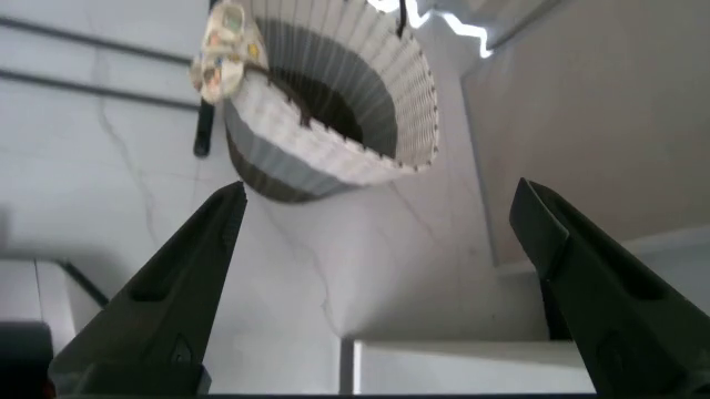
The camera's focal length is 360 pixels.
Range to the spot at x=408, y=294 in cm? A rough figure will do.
Approximately 107 centimetres.

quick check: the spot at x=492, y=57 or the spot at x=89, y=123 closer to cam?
The spot at x=89, y=123.

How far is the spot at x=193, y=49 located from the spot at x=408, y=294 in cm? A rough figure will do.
Approximately 96 centimetres.

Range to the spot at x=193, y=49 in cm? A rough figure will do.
Approximately 104 centimetres.

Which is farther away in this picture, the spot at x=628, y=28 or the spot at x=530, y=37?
The spot at x=530, y=37.

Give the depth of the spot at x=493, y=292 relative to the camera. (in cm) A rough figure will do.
Approximately 120 centimetres.

